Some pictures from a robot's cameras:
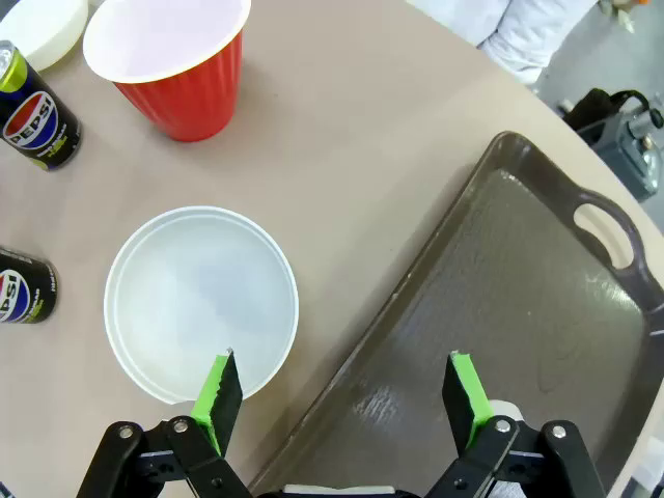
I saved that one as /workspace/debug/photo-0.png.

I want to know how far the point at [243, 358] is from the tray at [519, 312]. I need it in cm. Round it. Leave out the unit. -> 21
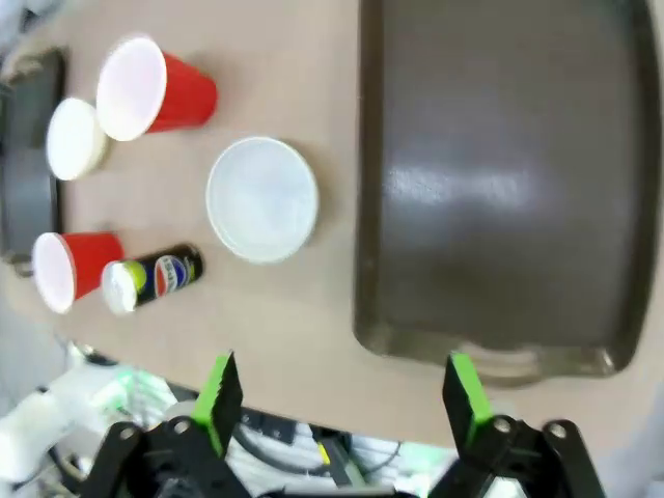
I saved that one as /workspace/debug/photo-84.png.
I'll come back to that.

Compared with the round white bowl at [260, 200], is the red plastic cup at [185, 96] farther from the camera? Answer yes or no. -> no
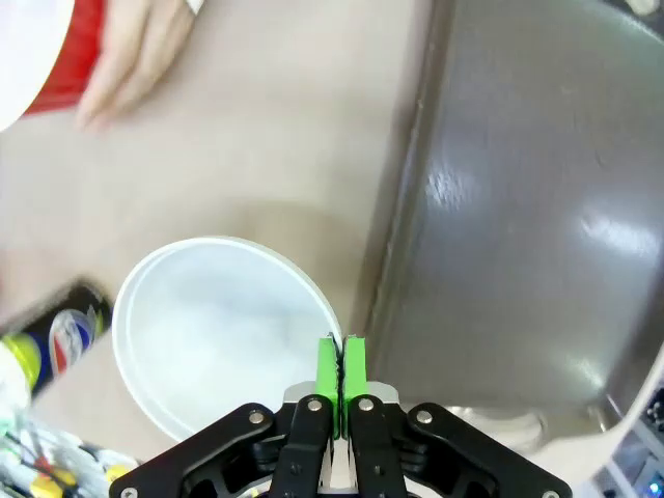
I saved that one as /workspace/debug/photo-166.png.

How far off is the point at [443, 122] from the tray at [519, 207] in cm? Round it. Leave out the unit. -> 8
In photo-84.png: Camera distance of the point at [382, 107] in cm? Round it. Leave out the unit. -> 32
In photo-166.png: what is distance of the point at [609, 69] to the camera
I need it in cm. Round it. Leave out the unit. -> 19
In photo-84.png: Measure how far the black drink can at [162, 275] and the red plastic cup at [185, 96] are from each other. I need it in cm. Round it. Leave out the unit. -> 18
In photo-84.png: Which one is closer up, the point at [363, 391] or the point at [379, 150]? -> point at [379, 150]
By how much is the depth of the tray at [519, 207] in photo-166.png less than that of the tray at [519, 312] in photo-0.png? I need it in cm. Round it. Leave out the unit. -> 4
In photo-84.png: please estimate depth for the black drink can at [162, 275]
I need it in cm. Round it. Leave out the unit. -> 35
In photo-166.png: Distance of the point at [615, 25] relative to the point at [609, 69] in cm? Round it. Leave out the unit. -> 4
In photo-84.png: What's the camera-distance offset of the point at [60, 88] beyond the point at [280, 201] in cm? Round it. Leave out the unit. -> 7
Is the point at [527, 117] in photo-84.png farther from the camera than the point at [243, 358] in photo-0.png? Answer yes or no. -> yes
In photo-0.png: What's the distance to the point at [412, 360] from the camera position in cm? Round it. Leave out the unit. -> 25
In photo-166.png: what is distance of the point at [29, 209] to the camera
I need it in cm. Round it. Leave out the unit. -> 23
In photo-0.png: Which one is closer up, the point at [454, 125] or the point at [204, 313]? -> point at [204, 313]
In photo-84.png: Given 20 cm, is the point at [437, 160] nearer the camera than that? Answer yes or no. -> no
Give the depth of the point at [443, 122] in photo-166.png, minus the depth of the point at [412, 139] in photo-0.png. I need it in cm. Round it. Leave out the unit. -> -7
